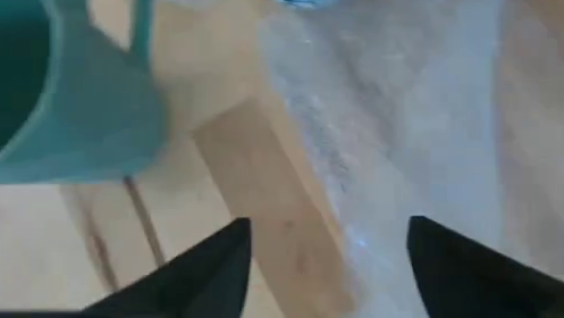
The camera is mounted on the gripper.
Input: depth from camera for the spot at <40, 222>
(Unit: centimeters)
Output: 23.3 cm
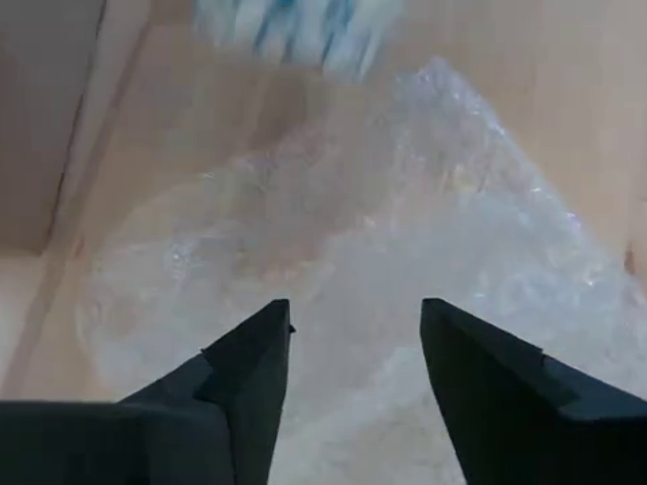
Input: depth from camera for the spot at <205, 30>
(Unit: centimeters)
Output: 25.3 cm
